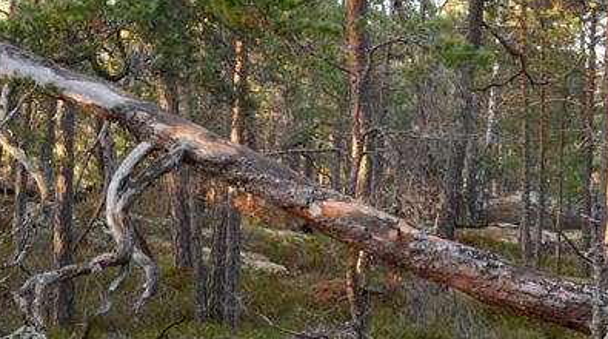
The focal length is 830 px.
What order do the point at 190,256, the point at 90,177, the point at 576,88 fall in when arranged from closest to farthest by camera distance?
the point at 190,256, the point at 90,177, the point at 576,88

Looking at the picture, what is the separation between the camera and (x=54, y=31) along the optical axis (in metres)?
9.60

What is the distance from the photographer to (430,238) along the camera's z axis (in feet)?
24.3

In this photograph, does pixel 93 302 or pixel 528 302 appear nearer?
pixel 528 302

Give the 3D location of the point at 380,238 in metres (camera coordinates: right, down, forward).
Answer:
(0.66, 0.60, 7.36)

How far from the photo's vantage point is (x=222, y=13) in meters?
8.12

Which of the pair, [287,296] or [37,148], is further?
[37,148]

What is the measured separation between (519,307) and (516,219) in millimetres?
31219

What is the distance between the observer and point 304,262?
2130cm

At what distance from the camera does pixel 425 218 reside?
16.8 m

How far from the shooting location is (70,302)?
12677 mm

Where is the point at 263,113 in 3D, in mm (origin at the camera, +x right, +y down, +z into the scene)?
(-1454, -2000, 29761)

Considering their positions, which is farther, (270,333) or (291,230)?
(291,230)

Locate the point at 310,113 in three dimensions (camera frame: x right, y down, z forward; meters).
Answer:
(0.17, -1.85, 27.70)

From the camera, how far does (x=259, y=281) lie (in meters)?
17.7

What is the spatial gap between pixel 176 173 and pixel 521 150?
17325mm

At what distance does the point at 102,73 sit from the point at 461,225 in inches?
947

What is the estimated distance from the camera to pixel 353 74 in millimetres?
11268

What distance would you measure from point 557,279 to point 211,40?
5368mm

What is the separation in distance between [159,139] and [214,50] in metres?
3.62

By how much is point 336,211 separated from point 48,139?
662 cm

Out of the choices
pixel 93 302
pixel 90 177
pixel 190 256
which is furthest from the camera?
pixel 90 177

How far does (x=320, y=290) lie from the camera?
17278 mm
